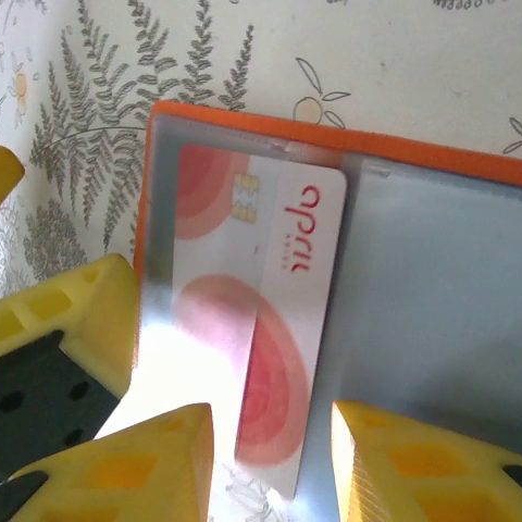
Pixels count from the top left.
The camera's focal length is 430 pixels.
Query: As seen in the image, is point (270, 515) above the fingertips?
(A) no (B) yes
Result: (A)
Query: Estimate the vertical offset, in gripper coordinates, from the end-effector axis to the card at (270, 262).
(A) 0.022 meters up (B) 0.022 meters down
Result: (A)
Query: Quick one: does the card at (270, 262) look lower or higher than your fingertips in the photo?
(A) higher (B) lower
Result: (A)
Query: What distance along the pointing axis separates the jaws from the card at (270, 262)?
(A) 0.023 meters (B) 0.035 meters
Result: (B)
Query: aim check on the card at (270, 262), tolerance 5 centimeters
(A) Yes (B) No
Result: (A)
